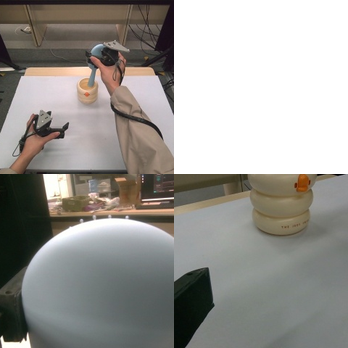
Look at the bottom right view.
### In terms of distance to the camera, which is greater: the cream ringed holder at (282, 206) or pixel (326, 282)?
the cream ringed holder at (282, 206)

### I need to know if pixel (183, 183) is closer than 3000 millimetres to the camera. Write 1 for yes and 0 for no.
1

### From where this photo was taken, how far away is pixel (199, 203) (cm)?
42.0 centimetres

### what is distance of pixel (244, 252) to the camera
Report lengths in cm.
24.1 centimetres

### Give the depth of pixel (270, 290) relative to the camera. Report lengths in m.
0.188 metres

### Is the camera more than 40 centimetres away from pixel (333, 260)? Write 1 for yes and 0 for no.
0

